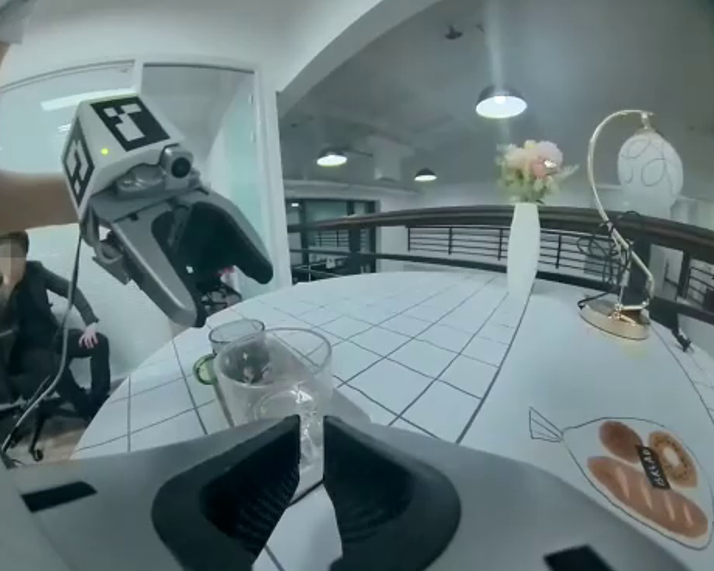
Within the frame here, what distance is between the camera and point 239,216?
0.197 meters

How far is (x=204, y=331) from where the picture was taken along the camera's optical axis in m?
0.340

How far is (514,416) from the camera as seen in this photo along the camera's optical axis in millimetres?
176

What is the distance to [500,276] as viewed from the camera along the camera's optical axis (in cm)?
70.4

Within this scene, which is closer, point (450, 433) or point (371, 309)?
point (450, 433)

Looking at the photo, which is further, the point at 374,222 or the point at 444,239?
the point at 444,239

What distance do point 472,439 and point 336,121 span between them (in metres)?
4.833

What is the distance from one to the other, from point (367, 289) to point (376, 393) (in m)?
0.372

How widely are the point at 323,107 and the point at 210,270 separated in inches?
171.31

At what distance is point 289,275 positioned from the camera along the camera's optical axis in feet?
6.286

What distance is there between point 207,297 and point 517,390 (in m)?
3.444

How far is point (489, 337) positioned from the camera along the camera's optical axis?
1.051ft

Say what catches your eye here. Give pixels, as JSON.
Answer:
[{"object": "glass", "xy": [275, 374]}]

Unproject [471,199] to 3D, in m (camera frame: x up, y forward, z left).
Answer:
(1.990, 5.250, -2.672)

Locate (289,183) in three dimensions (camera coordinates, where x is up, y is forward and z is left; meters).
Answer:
(2.165, 4.626, 1.354)

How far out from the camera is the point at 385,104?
3.490 m

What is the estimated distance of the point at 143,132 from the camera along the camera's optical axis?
0.378ft

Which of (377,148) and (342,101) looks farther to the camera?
(377,148)
